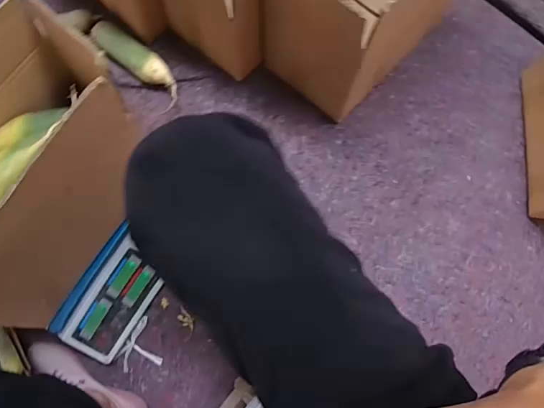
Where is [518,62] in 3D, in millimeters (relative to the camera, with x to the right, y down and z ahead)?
(514, -305, 798)

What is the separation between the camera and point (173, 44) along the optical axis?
0.816 m

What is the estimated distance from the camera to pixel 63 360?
0.680 metres

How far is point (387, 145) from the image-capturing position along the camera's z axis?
776mm

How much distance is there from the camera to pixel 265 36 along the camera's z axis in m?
0.705

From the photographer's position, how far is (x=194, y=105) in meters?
0.781

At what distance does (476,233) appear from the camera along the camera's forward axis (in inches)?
28.75

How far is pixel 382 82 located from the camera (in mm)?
803

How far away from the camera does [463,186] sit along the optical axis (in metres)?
0.750

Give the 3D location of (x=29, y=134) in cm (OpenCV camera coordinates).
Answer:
(-32.8, -8.8, 52.4)

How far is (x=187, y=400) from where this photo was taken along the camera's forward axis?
69.0 cm

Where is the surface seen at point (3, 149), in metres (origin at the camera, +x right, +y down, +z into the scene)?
(-0.371, -0.070, 0.521)
